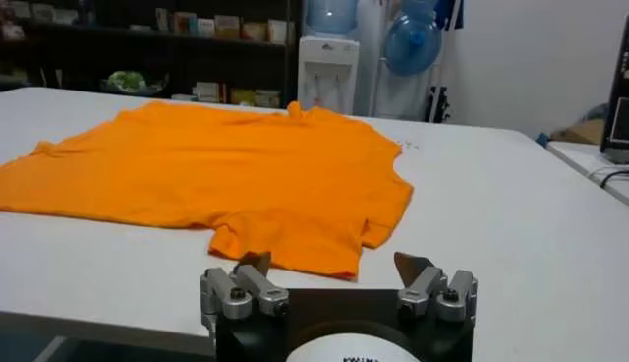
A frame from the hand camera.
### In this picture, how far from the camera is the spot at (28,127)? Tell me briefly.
The spot at (28,127) sits about 56.7 cm away.

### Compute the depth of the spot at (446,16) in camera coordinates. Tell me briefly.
I'd say 151.6 cm.

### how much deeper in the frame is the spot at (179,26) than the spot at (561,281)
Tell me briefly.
Around 157.1 cm deeper.

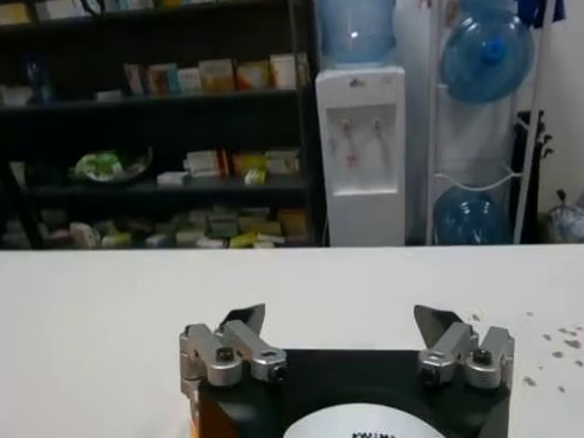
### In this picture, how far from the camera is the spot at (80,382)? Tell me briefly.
The spot at (80,382) sits about 34.0 cm away.

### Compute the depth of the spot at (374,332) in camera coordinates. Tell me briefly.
I'd say 34.1 cm.

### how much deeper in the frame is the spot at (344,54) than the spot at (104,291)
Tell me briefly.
Around 88.4 cm deeper.

